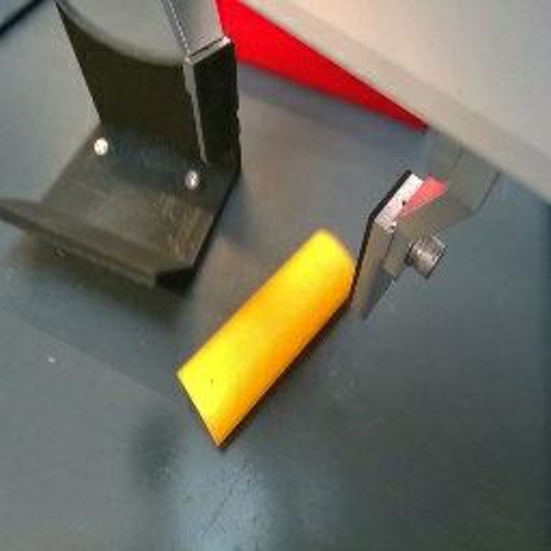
Query: ok so the spot at pixel <85, 115> and the spot at pixel <143, 315>, which one is further away from the camera in this shot
Result: the spot at pixel <85, 115>
Query: Could you check if the spot at pixel <399, 392> is closer to the camera than 300 millimeters? Reply YES or NO.
Result: YES
Query: quick q: the spot at pixel <539, 227> farther from cam than the spot at pixel <375, 369>? Reply YES or NO.
Result: YES
Query: what is distance of the spot at pixel <298, 405> to the camera
Measure in mm. No need to be exact.
Result: 174 millimeters
